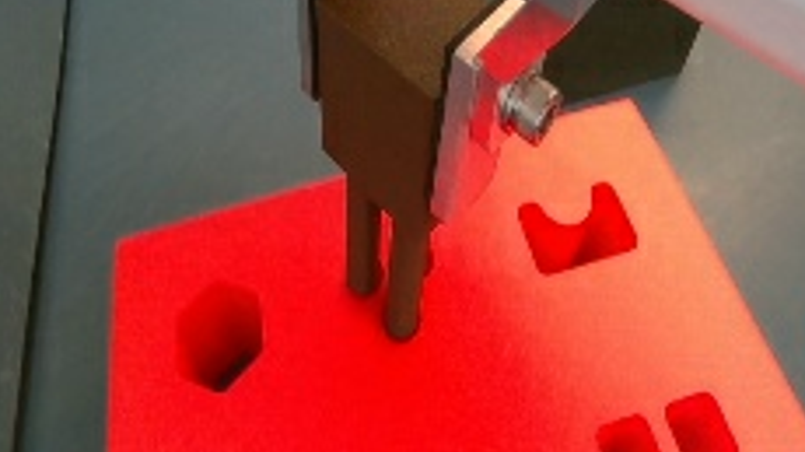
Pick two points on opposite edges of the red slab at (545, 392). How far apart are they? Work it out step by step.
True size ≈ 23.4 cm
Edge pixels: (113, 392), (789, 392)
Size in pixels = 789 - 113 = 676 px
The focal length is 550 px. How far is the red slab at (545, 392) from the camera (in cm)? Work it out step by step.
Depth = focal length × true size / size in pixels = 550 × 23.4 / 676 = 19.0 cm
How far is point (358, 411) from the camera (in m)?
0.189
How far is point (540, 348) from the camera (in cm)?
19.5
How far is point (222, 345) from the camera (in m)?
0.235
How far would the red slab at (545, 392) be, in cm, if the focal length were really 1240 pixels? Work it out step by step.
Depth = focal length × true size / size in pixels = 1240 × 23.4 / 676 = 42.9 cm
